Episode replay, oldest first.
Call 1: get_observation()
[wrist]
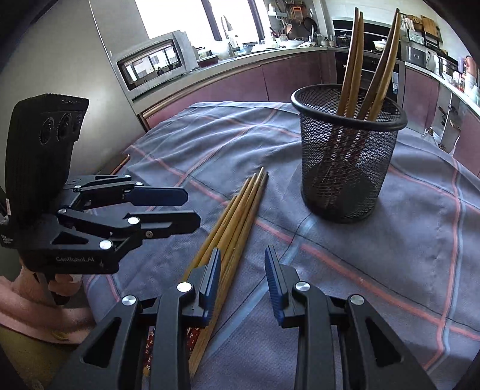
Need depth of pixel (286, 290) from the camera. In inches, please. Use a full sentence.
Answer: The distance between the camera and pixel (286, 290) comes out to 3.1 inches.
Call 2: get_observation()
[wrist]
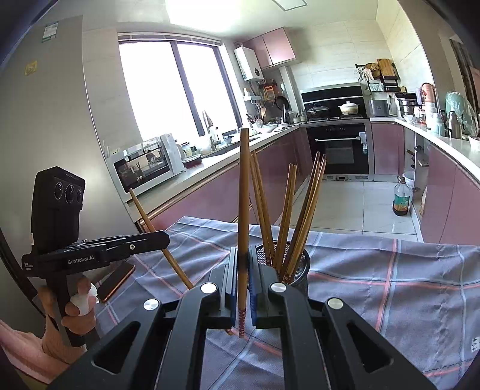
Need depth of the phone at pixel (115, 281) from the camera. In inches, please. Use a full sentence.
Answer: The phone at pixel (115, 281) is at a depth of 15.7 inches.
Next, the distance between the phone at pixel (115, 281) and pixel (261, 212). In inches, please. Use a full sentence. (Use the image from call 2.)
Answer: A string stretched from the phone at pixel (115, 281) to pixel (261, 212) would measure 18.0 inches.
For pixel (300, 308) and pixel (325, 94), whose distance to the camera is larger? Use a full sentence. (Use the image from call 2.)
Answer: Between pixel (300, 308) and pixel (325, 94), the one lying at greater depth is pixel (325, 94).
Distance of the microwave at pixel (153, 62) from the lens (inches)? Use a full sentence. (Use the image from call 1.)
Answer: As far as I can tell, the microwave at pixel (153, 62) is 22.2 inches from the camera.
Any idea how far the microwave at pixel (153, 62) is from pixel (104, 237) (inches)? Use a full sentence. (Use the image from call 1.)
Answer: The segment joining the microwave at pixel (153, 62) and pixel (104, 237) has a length of 34.6 inches.
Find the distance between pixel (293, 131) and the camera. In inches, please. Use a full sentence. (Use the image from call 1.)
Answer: The distance between the camera and pixel (293, 131) comes out to 10.1 inches.
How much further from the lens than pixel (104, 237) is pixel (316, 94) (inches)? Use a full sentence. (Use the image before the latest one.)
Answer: The distance from the camera to pixel (316, 94) exceeds that to pixel (104, 237) by 1.6 inches.
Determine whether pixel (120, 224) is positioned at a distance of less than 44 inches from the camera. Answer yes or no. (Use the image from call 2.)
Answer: Yes.
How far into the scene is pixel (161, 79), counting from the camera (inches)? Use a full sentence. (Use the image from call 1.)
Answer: Measured from the camera, pixel (161, 79) is 25.1 inches away.
